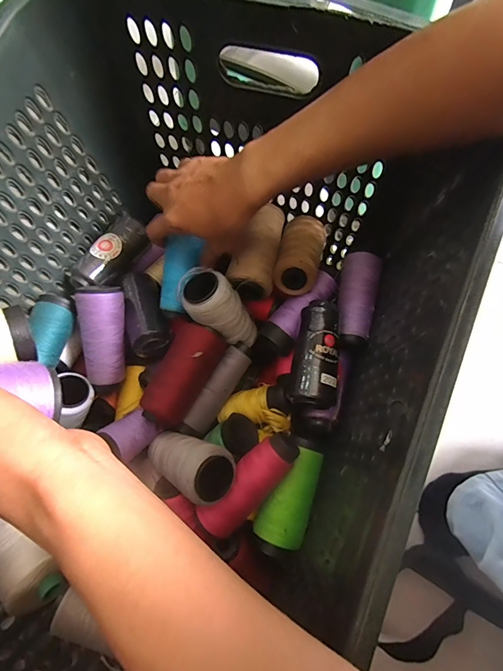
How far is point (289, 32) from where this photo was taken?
11.80 inches

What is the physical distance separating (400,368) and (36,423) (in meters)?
0.236

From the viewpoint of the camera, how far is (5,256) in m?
0.362

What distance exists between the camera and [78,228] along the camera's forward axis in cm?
43.6

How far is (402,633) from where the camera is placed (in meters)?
0.440

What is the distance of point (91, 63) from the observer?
0.352 meters

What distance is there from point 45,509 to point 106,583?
40 mm

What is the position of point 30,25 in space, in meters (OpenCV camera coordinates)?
(-0.182, -0.254, 0.305)

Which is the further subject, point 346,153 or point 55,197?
point 55,197

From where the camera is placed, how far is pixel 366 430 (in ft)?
0.993

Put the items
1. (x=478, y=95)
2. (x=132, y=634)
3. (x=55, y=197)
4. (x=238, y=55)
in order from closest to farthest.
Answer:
(x=132, y=634)
(x=478, y=95)
(x=238, y=55)
(x=55, y=197)

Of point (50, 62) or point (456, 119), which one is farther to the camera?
point (50, 62)

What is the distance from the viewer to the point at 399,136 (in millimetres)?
253

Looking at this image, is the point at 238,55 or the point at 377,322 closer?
the point at 238,55

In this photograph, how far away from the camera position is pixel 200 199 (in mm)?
340

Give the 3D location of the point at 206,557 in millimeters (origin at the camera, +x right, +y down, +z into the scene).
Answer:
(-21, 104, 174)

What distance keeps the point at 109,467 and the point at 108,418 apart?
0.281m

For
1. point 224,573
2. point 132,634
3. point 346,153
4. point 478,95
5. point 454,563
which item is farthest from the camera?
point 454,563

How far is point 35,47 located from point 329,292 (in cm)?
35.9

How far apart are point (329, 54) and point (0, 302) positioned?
0.379m

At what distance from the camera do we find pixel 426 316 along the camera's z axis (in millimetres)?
269

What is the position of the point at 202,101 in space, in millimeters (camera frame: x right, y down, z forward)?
(-49, -237, 377)

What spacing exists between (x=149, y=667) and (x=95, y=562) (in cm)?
4.3
